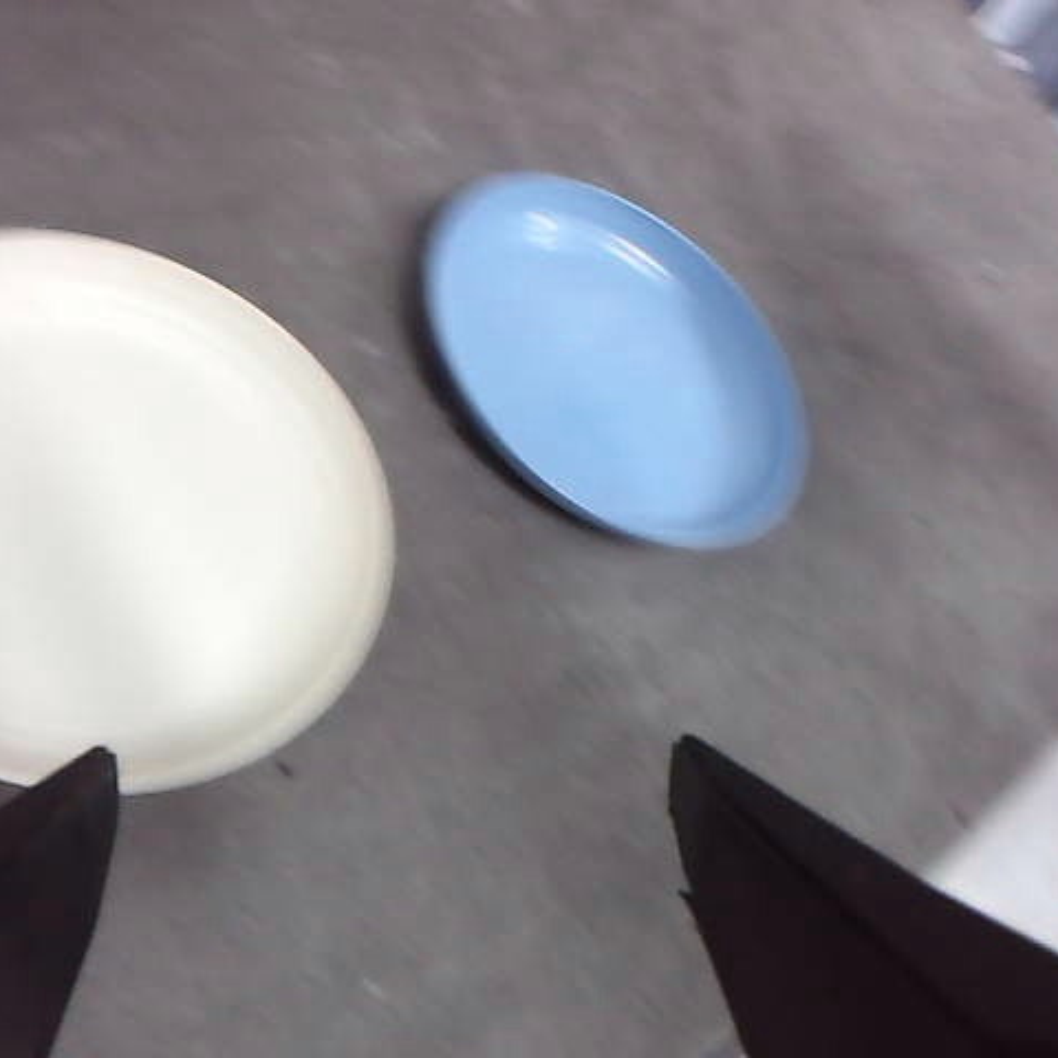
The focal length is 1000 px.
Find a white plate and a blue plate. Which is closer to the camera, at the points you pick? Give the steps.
White plate: at (65, 508), depth ~ 35.1 cm
Blue plate: at (609, 353), depth ~ 50.0 cm
Comparison: 35.1 < 50.0
Closer: white plate
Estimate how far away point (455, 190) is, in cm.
51.4
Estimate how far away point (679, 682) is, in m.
0.430
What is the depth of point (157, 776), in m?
0.304
